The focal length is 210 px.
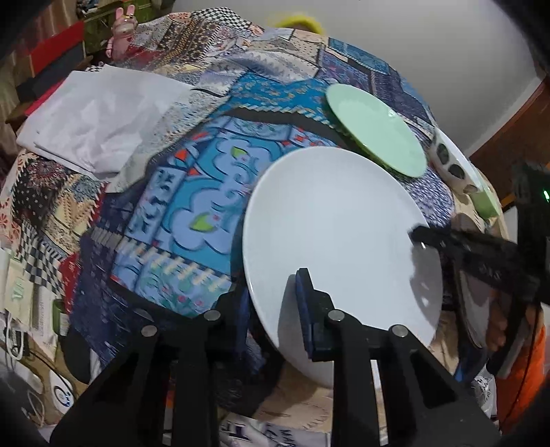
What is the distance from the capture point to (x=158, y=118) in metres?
0.309

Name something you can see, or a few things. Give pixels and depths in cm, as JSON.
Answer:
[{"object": "round white ceramic plate", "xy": [337, 237], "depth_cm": 15.2}]

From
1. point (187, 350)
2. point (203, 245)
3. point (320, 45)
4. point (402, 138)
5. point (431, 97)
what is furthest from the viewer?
point (431, 97)

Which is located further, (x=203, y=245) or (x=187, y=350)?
(x=203, y=245)

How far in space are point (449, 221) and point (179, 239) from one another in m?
0.306

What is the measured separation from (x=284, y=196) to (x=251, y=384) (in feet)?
0.406

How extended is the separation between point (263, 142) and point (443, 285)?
9.58 inches

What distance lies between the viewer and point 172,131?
240mm

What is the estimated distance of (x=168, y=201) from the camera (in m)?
0.137

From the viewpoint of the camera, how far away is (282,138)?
0.193 m

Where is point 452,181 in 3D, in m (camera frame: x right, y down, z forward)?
(0.284, -0.065, 0.247)

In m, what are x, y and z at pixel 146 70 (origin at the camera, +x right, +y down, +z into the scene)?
(-0.371, -0.436, 0.404)

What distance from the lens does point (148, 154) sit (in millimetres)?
198

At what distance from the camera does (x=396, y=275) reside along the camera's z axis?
15.8 cm

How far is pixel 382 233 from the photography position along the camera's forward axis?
17.0 cm

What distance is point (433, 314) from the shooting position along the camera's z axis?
0.460ft

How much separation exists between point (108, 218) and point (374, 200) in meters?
0.240

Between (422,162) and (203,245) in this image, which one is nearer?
(203,245)
